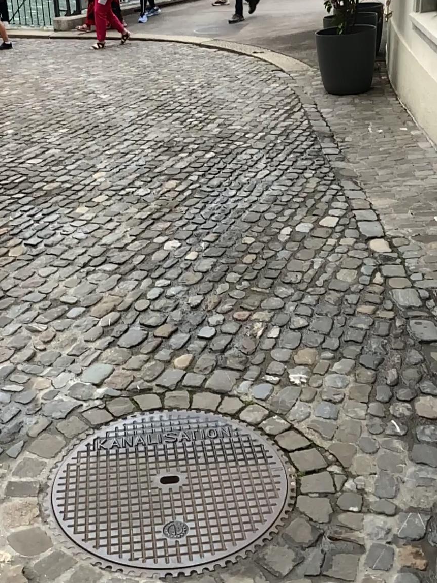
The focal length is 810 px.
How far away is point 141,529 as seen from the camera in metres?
2.27

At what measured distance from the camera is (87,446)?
262cm

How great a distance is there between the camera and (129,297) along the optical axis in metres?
3.60

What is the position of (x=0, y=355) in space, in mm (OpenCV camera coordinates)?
(-842, 242, 3141)

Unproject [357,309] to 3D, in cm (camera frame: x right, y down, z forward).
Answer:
(58, 7, 344)

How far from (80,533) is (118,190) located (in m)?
2.95

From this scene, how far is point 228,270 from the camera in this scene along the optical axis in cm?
384

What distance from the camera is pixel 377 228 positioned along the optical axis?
14.0 ft

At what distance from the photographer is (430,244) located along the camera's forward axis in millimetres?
4032

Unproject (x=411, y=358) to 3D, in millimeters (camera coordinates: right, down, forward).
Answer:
(712, 243, 3057)

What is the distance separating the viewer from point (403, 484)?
2418mm

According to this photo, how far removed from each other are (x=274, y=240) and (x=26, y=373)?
1.63m

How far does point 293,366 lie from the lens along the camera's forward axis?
3044 millimetres

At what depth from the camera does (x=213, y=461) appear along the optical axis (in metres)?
2.55
